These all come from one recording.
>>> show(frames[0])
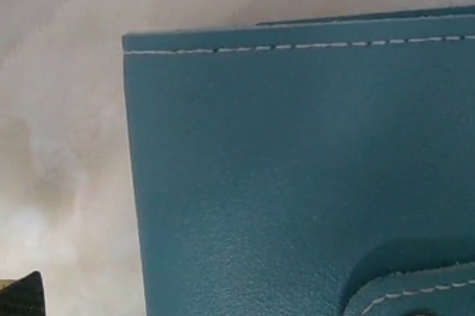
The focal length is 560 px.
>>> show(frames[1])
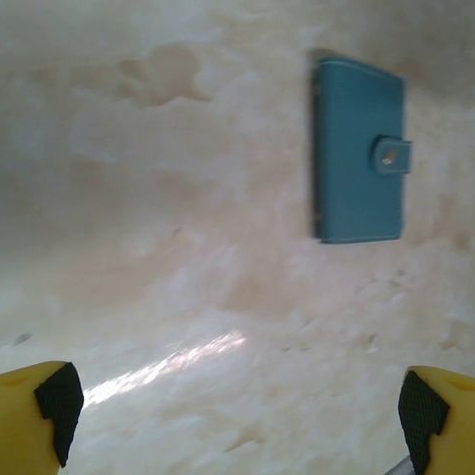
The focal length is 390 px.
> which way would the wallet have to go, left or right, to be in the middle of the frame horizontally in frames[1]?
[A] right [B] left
[B] left
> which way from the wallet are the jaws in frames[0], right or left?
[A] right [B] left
[B] left
